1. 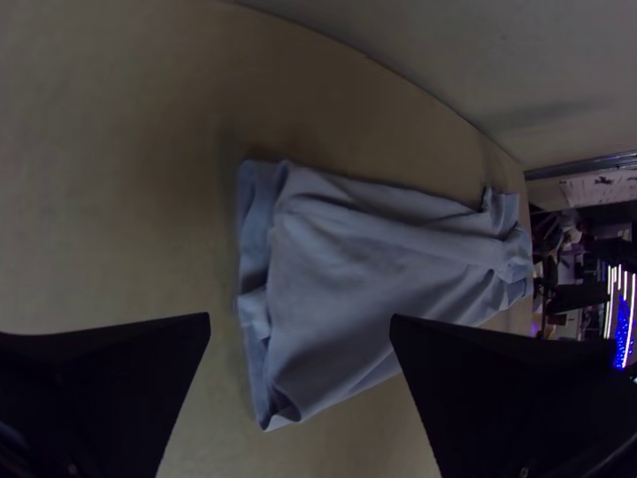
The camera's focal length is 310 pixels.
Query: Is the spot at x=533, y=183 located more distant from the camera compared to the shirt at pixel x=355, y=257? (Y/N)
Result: Y.
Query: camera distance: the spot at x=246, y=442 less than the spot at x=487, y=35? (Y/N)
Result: Y.
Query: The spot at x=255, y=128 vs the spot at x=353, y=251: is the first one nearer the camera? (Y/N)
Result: Y.
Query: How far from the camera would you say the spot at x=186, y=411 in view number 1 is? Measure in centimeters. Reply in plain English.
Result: It's roughly 16.3 cm from the lens.
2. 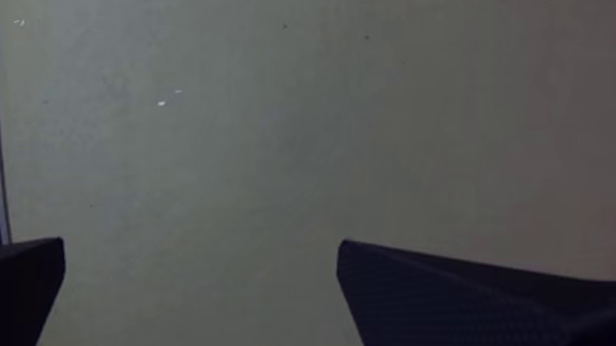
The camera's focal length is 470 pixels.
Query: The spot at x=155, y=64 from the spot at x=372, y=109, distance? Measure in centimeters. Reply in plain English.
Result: Roughly 31.3 cm.
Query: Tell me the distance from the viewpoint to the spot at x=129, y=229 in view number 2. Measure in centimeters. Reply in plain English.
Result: Roughly 63.0 cm from the viewpoint.
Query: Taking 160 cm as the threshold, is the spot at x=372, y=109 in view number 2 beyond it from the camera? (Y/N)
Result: N.
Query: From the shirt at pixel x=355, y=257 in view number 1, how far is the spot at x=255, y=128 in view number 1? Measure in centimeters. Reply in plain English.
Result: Roughly 13.5 cm in a straight line.
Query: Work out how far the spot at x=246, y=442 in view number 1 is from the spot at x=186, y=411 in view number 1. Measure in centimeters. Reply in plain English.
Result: About 5.6 cm, straight-line.
